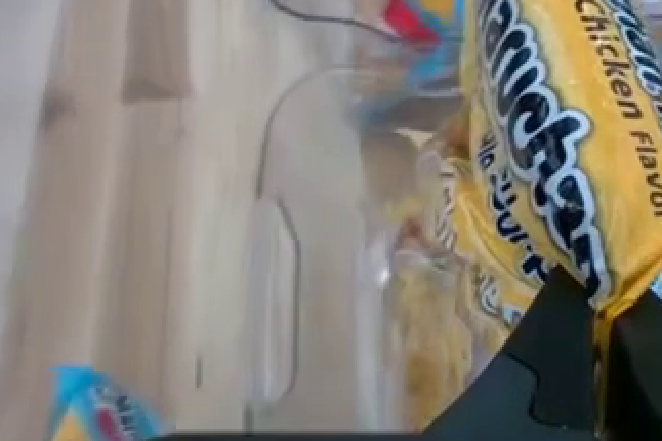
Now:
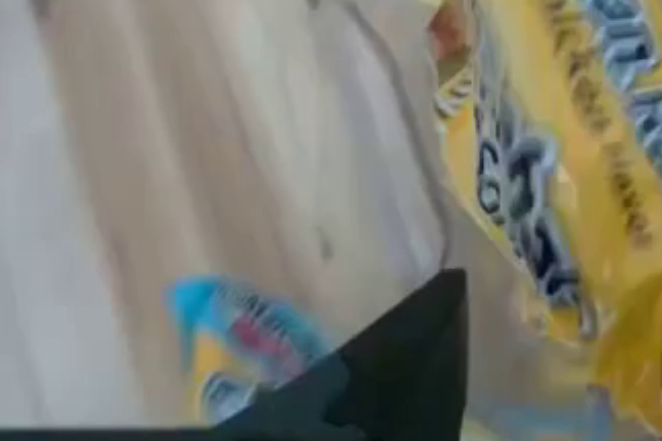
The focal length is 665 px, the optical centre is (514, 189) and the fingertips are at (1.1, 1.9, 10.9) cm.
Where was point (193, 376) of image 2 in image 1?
out of view
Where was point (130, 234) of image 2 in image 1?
[34, 320]
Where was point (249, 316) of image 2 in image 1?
[112, 411]
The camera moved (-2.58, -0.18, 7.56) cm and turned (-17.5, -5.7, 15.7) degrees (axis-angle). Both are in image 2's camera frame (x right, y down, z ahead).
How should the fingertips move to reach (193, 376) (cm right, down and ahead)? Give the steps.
Same point in image 1: out of view, so can't triangulate
Depth ≈ 19.4 cm
Right of the camera = (x − centre x) × depth / focal length = (193 − 514) × 19.4 / 665 = -9.4 cm
Down from the camera = (y − centre y) × depth / focal length = (376 − 189) × 19.4 / 665 = 5.5 cm
From the fingertips = (right, down, depth) − fingertips = (-9.4, 5.5, 19.4) − (1.1, 1.9, 10.9) = (-10.5, 3.6, 8.5) cm
Between the fingers? no
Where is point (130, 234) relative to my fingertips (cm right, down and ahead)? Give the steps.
Same point in image 1: (34, 320)
Lens distortion: small
Corrected for the turn = (34, 320) rotated by (17.5, 5.7, -15.7) degrees = (164, 220)
Shift in x = 164 − 130 = 34 px
Pixels from centre = 164 − 514 = -350 px
Depth = (focal length × move right − pixels from centre × move ahead) / shift = (665 × (-2.58) − (-350) × 7.56) / 34 = (-1715.7 − (-2646)) / 34 = 930.3 / 34 = 27.4 cm
Right of the camera ≈ -16.0 cm
Down from the camera ≈ 1.9 cm
From the fingertips = (right, down, depth) − fingertips = (-16.0, 1.9, 27.4) − (1.1, 1.9, 10.9) = (-17.1, 0.0, 16.5) cm
Between the fingers? no
